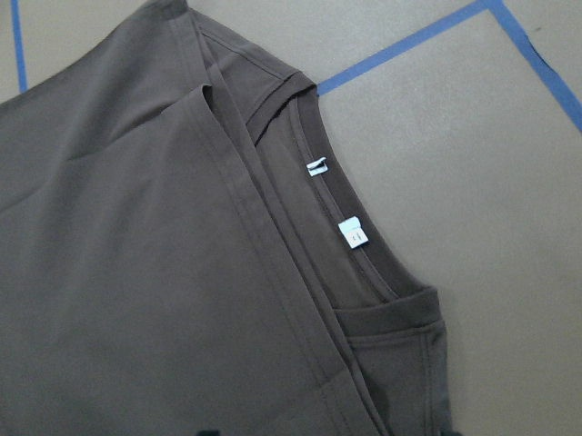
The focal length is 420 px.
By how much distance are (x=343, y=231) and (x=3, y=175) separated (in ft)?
1.078

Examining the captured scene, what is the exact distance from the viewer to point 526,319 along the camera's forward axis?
0.747 feet

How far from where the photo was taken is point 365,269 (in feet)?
0.858

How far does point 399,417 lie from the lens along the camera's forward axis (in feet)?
0.763

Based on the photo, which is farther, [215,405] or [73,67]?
[73,67]

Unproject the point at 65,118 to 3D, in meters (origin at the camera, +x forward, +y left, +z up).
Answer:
(0.388, 0.210, 0.091)

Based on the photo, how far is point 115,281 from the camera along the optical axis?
0.317 m

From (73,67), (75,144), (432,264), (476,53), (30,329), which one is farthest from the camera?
(73,67)

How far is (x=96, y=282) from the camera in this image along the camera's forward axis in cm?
32.2

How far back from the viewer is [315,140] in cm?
30.0

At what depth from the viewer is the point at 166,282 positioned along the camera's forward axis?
0.994ft

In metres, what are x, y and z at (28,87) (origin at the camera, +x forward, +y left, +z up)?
(0.418, 0.263, 0.129)

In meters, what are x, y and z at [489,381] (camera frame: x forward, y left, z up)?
(0.225, -0.106, -0.089)

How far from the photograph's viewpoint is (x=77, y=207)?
13.81 inches

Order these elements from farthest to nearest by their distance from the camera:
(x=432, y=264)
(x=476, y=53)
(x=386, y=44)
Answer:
(x=386, y=44), (x=476, y=53), (x=432, y=264)

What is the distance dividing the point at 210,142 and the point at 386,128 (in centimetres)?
13.4

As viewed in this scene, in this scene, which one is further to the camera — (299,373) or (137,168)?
(137,168)

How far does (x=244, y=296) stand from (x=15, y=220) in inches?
9.20

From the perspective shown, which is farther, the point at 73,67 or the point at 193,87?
the point at 73,67

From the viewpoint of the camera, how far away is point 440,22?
0.970 ft

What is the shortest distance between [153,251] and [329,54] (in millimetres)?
199

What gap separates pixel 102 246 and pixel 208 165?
0.106 meters

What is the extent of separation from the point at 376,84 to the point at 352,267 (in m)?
0.131
